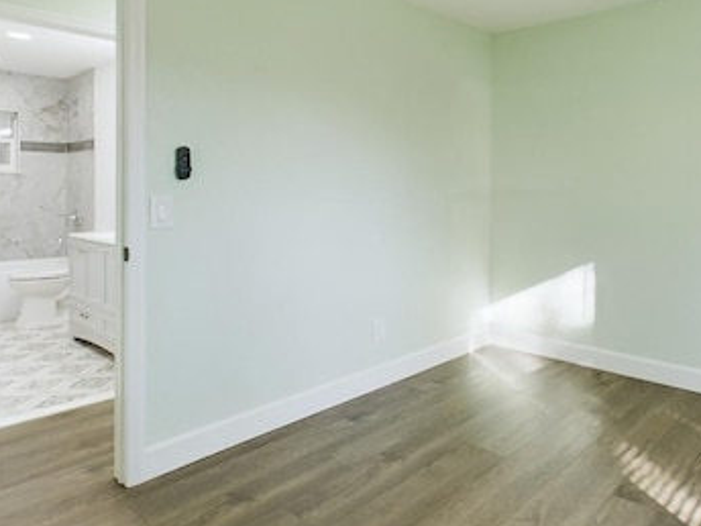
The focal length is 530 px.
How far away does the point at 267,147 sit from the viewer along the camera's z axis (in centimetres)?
279

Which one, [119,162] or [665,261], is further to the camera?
[665,261]

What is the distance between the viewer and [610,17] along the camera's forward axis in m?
3.06

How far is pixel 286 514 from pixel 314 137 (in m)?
1.76

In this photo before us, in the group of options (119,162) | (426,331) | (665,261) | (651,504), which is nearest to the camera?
(651,504)

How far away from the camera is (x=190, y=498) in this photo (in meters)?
2.50

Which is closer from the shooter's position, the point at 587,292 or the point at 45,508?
the point at 45,508

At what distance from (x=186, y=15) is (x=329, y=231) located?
131cm

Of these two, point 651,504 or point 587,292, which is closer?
point 651,504

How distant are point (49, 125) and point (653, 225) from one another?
6618mm

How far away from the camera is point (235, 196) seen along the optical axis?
2735 millimetres

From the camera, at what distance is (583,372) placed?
11.3ft

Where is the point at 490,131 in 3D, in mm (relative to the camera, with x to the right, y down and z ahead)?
(1103, -1032, 3916)

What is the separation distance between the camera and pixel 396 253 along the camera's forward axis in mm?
3465

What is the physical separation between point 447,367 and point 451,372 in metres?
0.08

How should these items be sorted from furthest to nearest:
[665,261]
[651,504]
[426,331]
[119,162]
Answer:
[426,331]
[665,261]
[119,162]
[651,504]

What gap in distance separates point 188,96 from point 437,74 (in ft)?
5.68

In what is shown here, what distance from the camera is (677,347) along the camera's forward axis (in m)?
3.04

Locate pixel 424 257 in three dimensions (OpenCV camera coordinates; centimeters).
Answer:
(54, -5, 364)

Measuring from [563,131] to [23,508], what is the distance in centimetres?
338

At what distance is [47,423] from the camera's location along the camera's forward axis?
11.0ft

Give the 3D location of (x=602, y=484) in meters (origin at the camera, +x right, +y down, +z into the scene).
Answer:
(1.08, 0.92, 2.24)

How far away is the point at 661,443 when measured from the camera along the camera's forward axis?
2.49 meters
